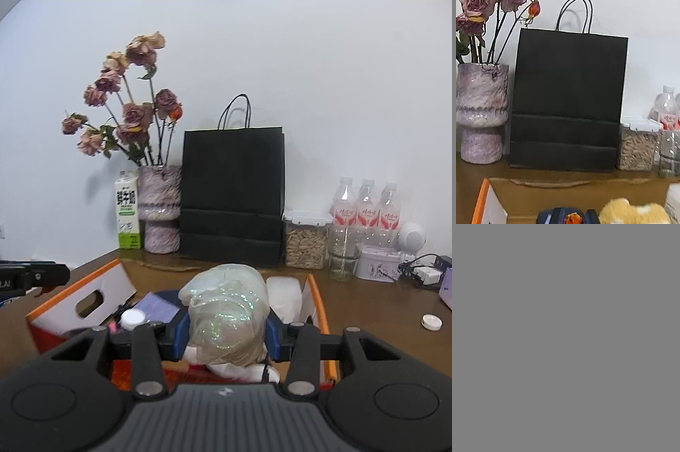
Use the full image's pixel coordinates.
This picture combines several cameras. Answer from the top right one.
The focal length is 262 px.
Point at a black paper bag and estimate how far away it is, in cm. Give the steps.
Location: (567, 104)
Edge pixels: (561, 170), (572, 32)
Span in pixels = sqrt((572 - 561)^2 + (170 - 32)^2) = 138 px
Actual span ≈ 33.4 cm
Distance from the camera = focal length * actual span / span in pixels = 262 * 33.4 / 138 = 63.4 cm
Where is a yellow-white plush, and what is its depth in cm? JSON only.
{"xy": [633, 213], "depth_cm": 35.5}
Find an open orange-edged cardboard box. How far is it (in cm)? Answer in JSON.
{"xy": [480, 206], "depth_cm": 29.1}
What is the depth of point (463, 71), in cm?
55.1
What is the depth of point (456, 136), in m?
0.642
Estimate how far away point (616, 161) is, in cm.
67.8
